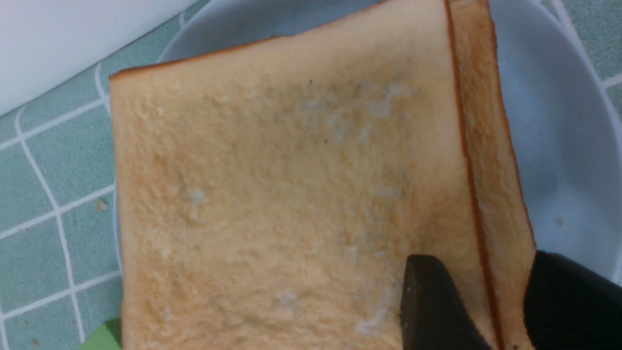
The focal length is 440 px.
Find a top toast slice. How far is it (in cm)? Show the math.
Position in the image: (291, 195)
Edge pixels: (117, 192), (518, 172)
Apparent size = √((518 - 117)² + (192 - 172)²) = 401 px
Physical size ≈ 12.3 cm
Distance from the camera = focal length × physical size / apparent size = 440 × 12.3 / 401 = 13.5 cm
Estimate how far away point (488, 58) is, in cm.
12.7
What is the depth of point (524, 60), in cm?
15.9
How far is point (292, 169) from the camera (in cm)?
13.4
